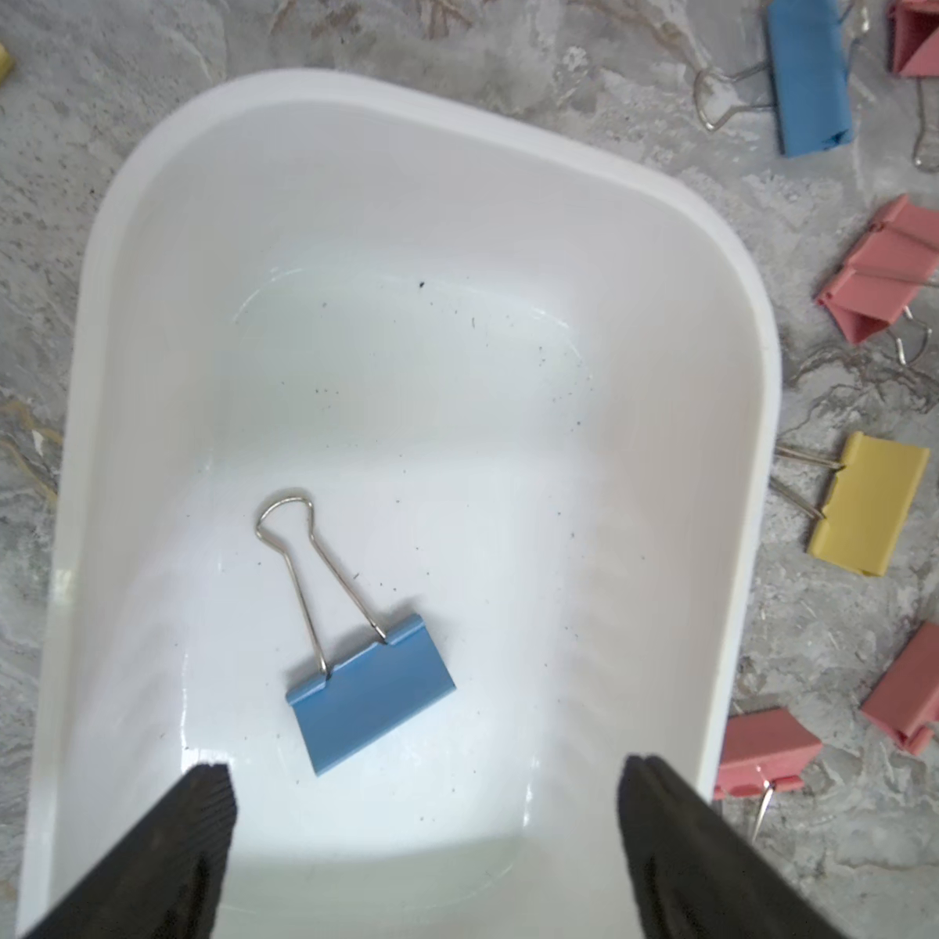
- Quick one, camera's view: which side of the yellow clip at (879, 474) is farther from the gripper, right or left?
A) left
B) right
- B
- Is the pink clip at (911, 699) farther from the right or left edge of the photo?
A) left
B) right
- A
